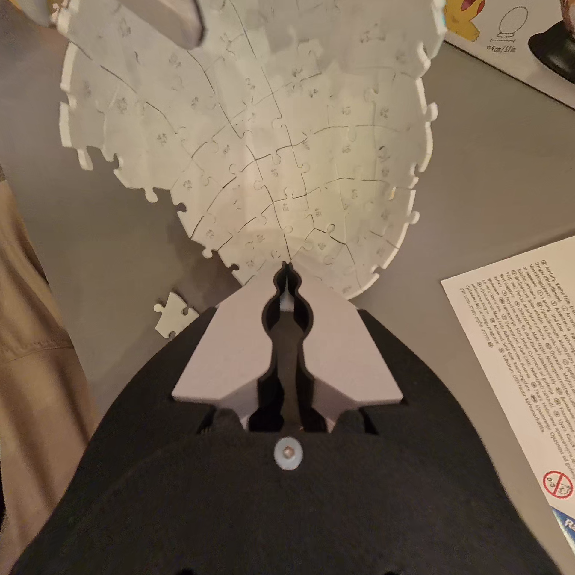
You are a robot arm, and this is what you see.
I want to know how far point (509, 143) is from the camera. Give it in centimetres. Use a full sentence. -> From the viewpoint of this photo, point (509, 143) is 15.1 cm away.
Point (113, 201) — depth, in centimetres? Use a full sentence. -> Along the camera's viewing axis, point (113, 201) is 19.4 cm out.
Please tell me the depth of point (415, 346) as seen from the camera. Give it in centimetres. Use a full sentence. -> The camera is separated from point (415, 346) by 14.0 cm.
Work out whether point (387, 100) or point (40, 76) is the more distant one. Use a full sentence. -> Looking at point (387, 100) and point (40, 76), the one further back is point (40, 76).
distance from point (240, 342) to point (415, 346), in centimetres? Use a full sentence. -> Measured in 3D, the distance from point (240, 342) to point (415, 346) is 11.0 cm.
